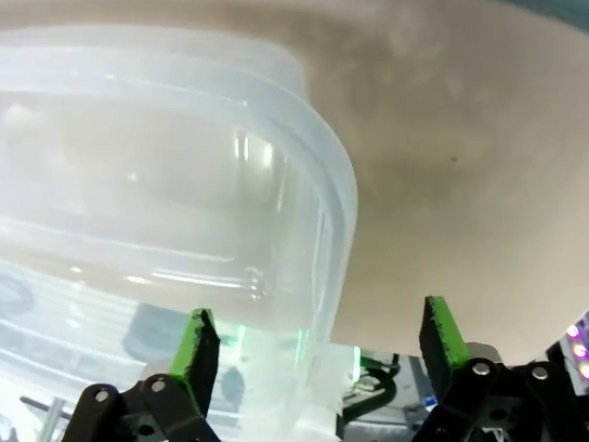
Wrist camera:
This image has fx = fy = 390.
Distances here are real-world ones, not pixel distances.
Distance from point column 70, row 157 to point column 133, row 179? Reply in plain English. Just about 4.5 cm.
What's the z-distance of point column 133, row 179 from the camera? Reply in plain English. Estimated at 21.8 cm.
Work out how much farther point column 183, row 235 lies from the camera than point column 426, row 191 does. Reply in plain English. By about 3.9 cm.
